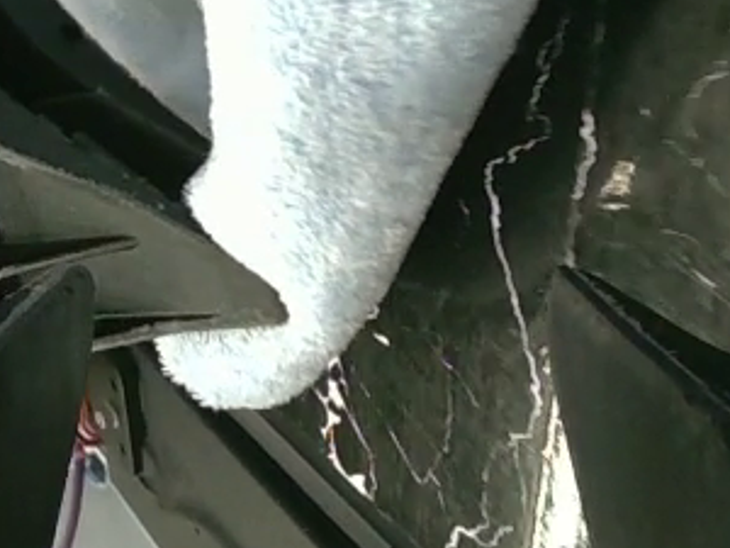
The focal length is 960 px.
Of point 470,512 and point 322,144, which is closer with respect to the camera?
point 322,144

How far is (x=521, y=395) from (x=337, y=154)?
0.282 feet

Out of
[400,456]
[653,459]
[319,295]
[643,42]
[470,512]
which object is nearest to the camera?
[653,459]

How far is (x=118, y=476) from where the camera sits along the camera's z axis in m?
0.53

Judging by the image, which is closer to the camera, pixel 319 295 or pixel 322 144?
pixel 322 144

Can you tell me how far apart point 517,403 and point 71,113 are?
4.93 inches

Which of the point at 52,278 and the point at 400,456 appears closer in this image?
the point at 52,278

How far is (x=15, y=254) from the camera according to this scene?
0.21m

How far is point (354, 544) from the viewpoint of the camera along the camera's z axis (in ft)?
1.09

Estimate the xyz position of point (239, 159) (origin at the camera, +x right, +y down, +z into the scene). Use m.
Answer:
(-0.024, -0.022, 0.183)

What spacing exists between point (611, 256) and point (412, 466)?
4.37 inches

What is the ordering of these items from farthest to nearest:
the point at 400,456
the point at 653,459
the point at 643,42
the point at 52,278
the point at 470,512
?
the point at 400,456
the point at 470,512
the point at 643,42
the point at 52,278
the point at 653,459

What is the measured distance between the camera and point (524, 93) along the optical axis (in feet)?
0.64

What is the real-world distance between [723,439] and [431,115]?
0.09 metres

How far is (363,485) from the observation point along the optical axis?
306mm

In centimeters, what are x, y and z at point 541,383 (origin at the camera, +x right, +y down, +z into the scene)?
(4.0, 2.4, 22.1)

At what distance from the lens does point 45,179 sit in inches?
7.89

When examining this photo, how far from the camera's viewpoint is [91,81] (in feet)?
0.73

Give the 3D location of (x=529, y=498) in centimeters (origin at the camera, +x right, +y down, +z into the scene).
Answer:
(3.9, 5.3, 23.9)

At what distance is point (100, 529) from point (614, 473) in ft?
1.76

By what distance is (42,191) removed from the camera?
0.20 m

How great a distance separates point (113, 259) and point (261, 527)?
20.0 cm

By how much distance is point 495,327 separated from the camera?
0.746 feet
